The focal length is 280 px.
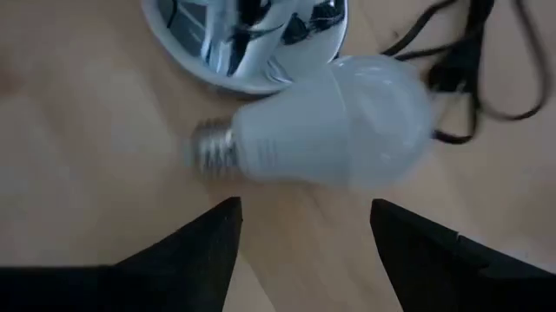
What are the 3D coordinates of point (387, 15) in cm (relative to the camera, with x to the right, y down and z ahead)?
(6.7, -8.9, 17.5)

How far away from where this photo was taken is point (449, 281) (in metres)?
0.064

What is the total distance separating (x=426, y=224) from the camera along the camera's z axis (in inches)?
3.18

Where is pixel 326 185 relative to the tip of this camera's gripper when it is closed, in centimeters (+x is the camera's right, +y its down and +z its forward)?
(1.6, -0.3, 4.8)

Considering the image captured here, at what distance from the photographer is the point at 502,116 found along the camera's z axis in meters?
0.196

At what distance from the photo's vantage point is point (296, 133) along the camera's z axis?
109mm

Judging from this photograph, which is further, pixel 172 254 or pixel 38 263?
pixel 38 263

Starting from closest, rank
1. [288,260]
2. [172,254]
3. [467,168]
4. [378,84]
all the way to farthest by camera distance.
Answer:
[172,254] → [378,84] → [288,260] → [467,168]

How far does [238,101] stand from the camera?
14.5 cm

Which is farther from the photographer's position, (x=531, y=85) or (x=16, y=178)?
(x=531, y=85)

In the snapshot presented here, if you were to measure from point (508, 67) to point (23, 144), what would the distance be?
11.40 inches

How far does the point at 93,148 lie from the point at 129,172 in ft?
0.060

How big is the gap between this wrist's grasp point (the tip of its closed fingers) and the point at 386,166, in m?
0.037

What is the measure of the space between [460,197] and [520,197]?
54 millimetres

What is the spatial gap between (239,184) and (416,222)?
0.086 m

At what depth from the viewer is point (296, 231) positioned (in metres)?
0.151

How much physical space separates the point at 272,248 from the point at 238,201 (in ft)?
0.180

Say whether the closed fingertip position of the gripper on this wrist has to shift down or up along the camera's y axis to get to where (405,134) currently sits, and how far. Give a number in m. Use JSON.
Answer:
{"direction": "up", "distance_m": 0.028}

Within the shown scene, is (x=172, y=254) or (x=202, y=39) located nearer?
(x=172, y=254)

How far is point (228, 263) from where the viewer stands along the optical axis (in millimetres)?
90

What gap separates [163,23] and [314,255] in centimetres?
13.5

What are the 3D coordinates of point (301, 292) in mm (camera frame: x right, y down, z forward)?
(12, 72, 150)

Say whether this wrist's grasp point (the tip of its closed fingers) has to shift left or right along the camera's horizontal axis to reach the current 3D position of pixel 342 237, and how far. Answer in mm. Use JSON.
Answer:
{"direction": "right", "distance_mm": 25}

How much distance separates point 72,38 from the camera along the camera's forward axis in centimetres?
12.5

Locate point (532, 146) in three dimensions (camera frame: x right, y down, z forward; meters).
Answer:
(0.183, -0.008, 0.202)

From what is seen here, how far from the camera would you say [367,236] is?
163 millimetres

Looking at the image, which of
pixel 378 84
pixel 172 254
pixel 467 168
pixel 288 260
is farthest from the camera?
pixel 467 168
